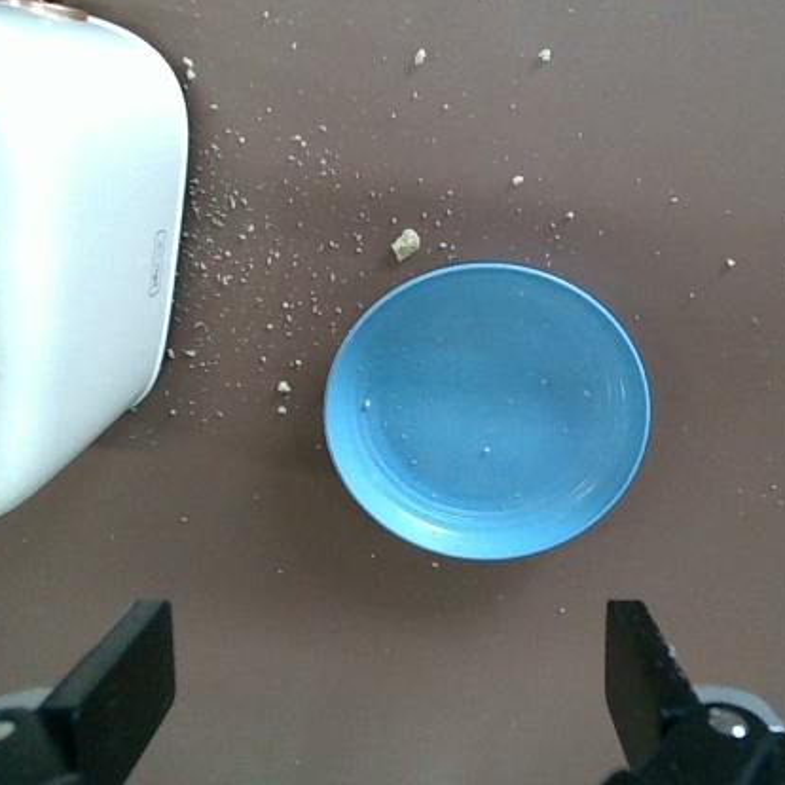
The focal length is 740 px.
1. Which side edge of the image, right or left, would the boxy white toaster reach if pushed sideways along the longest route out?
Right.
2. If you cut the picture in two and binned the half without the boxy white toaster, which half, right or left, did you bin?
Right.
